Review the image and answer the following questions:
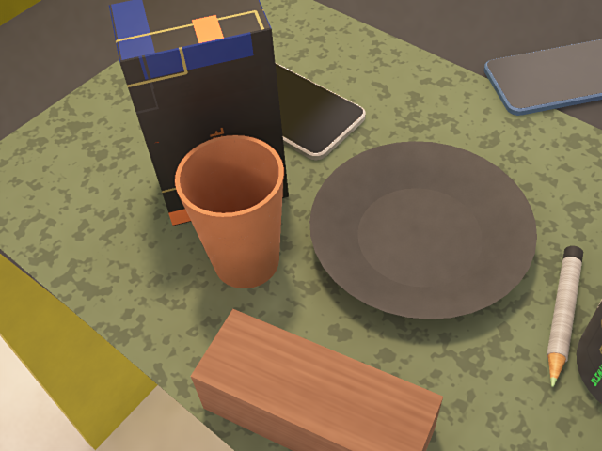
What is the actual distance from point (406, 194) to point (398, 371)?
0.512ft

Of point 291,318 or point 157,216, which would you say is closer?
point 291,318

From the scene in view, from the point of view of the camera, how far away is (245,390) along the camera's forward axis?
0.42 metres

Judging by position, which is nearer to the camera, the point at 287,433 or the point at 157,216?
the point at 287,433

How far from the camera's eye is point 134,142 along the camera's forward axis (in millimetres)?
627

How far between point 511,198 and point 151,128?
0.912ft

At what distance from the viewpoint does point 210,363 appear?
43.3 cm

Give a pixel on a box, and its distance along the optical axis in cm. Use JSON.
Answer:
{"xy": [198, 79], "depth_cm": 45.9}

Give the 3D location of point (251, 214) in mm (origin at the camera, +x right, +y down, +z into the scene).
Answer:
(-32, -7, 443)

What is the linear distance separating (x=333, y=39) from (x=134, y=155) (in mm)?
236

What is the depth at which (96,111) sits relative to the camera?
655 millimetres

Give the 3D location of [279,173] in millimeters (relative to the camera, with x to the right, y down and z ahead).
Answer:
(-14, -34, 458)

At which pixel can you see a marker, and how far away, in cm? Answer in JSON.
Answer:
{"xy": [564, 311], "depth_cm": 48.3}

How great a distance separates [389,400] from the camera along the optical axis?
1.351 ft

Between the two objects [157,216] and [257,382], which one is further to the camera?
[157,216]

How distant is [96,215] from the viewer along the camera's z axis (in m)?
0.58

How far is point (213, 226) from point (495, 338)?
21.2 cm

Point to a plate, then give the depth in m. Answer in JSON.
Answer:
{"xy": [423, 229], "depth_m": 0.544}

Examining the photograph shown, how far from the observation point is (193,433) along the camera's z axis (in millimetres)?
1352

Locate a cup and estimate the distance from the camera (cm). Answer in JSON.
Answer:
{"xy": [233, 188], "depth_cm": 51.3}

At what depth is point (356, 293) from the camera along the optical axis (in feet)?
1.61
